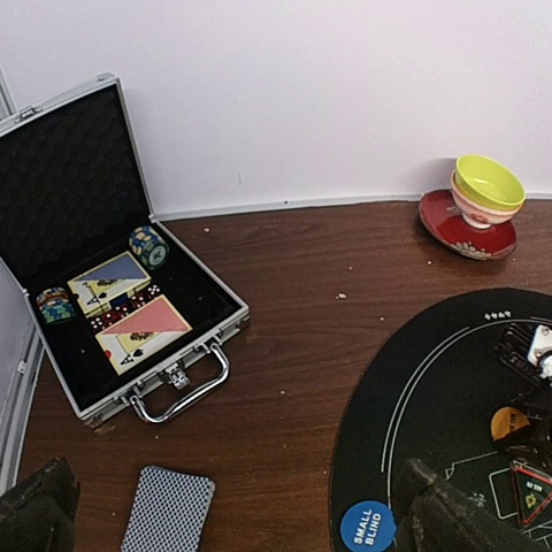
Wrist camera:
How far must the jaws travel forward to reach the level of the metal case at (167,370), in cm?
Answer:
23.8 centimeters
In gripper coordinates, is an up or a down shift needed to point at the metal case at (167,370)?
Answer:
down
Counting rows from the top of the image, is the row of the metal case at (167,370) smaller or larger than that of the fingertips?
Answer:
smaller
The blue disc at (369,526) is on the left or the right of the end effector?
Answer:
right
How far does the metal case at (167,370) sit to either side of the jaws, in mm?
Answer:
64 millimeters to the left
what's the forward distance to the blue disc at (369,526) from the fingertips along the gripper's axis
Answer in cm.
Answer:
10.0 centimeters
